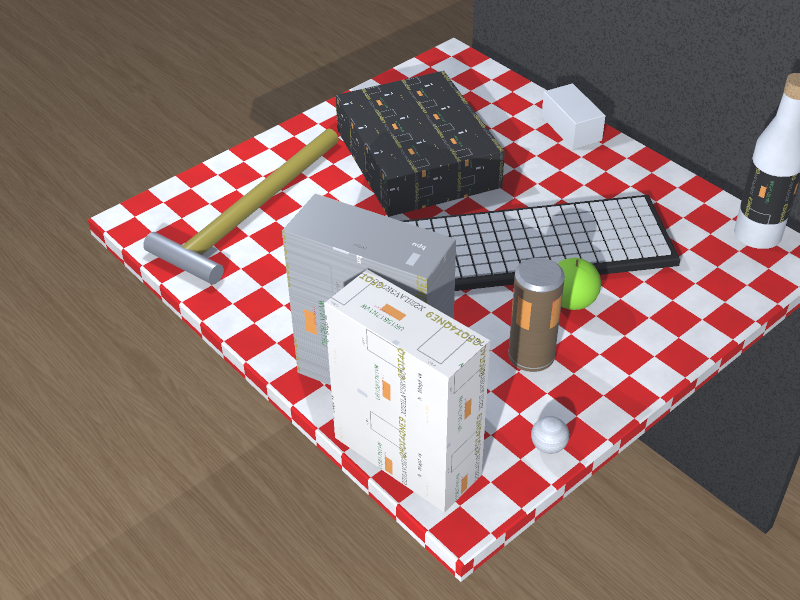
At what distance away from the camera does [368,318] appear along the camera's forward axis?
105.4cm

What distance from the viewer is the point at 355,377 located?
1110mm

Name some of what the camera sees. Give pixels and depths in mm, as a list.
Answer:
- can [535,314]: 1209 mm
- bottle [772,175]: 1346 mm

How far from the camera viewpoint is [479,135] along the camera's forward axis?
1499mm

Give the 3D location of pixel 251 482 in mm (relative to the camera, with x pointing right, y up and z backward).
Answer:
(-260, -320, -1970)

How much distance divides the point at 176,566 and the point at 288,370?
711mm

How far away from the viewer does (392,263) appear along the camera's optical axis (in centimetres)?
109.4

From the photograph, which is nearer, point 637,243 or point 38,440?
point 637,243

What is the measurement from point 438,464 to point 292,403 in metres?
0.224

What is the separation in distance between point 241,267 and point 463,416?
0.456 m

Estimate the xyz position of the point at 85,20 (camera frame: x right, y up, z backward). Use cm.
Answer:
(-86.5, 76.9, -309.5)

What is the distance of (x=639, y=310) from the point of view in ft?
4.421

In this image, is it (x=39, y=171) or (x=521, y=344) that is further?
(x=39, y=171)

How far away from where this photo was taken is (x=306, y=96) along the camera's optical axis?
2.820 m

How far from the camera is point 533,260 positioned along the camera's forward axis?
1.214m

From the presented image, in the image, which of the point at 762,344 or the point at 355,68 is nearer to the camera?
the point at 762,344

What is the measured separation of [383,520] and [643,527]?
1.438ft

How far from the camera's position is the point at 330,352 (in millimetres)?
1116
